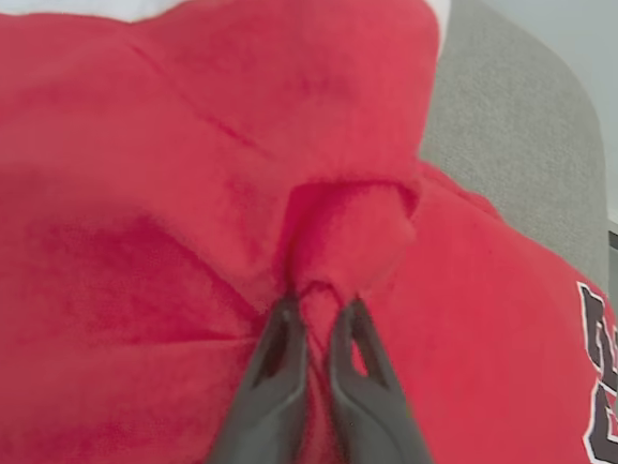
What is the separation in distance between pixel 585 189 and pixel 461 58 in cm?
12.9

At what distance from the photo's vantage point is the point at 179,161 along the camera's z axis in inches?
5.39

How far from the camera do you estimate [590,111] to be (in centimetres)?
40.0

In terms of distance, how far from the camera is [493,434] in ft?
0.71

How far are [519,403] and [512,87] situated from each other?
0.21m

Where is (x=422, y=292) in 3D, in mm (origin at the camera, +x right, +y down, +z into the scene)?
(46, 24, 210)

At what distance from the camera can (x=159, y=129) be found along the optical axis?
0.14 m

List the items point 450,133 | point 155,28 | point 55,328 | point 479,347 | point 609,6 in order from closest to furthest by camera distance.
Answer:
1. point 55,328
2. point 155,28
3. point 479,347
4. point 450,133
5. point 609,6

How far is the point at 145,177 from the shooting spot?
13.6cm

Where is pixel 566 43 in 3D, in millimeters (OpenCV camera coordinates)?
(255, -186, 527)

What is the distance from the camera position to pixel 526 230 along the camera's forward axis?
0.31m

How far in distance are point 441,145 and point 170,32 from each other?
0.577 feet

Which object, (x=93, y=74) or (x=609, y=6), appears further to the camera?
(x=609, y=6)

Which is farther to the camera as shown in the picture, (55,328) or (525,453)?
(525,453)

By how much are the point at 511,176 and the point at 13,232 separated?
0.875ft

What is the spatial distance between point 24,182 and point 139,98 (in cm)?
3.7

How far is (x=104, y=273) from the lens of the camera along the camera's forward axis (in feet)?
0.44

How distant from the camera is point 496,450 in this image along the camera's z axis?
0.22 metres

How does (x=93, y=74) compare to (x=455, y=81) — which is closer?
(x=93, y=74)

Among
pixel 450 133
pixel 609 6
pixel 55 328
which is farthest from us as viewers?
pixel 609 6

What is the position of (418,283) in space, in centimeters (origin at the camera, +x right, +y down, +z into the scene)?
(4.4, 2.1, 20.9)

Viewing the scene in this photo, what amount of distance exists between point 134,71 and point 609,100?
584 mm

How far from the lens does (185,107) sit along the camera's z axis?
14.5 centimetres
